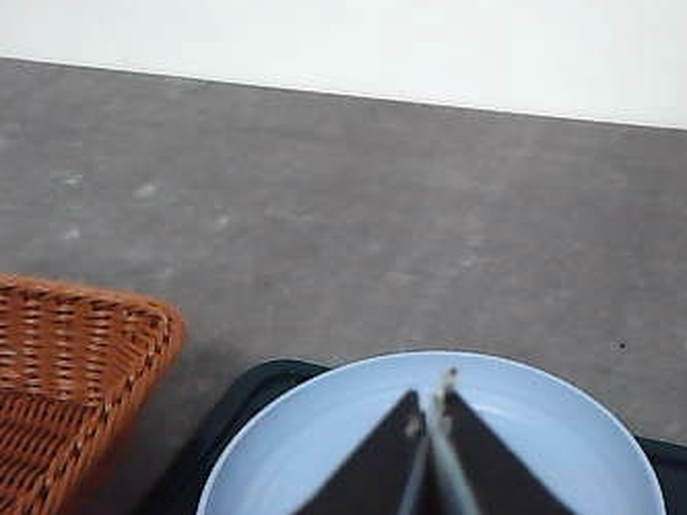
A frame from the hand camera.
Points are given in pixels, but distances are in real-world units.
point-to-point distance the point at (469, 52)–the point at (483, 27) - 0.026m
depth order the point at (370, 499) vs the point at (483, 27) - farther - The point at (483, 27)
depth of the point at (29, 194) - 0.734m
